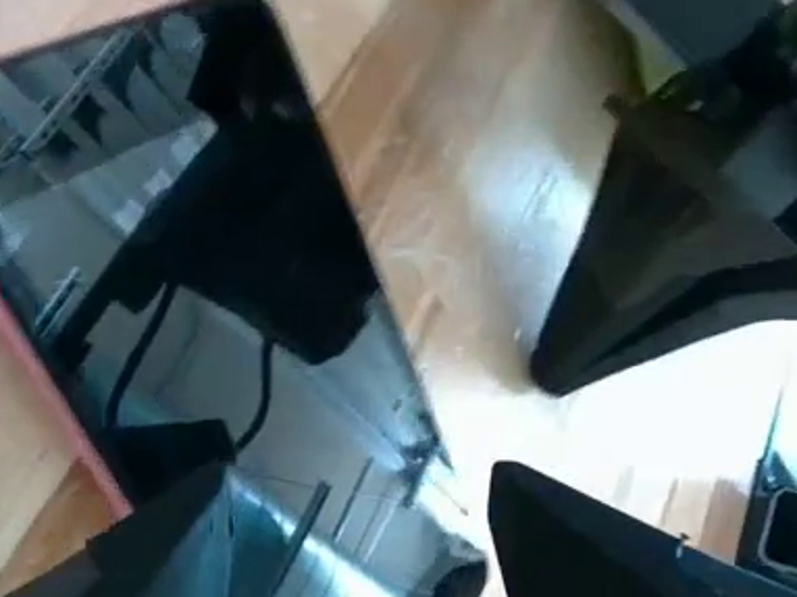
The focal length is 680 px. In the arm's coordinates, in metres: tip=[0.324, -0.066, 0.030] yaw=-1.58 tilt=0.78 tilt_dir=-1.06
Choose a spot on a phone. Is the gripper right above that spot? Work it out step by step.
Phone: pixel (123, 173)
Where the gripper would land: (244, 477)
Gap right in the image ≈ -0.028 m
Gap up in the image ≈ 0.055 m
Image right, in the arm's axes = (cos(yaw), sin(yaw)) = (cos(-1.58), sin(-1.58)) = (-0.009, -1.000)
Image up, in the arm's axes = (-sin(yaw), cos(yaw)) = (1.000, -0.009)
Move = gap right × image right + gap up × image up = -0.028 × (-0.009, -1.000) + 0.055 × (1.000, -0.009) = (0.055, 0.028) m
Goal = tip + move = (0.324, -0.066) + (0.055, 0.028) = (0.379, -0.038) m
Distance to move = √(0.055² + 0.028²) = 0.062 m
Lined up (within 0.02 m)? 0.062 ≥ 0.02, so no
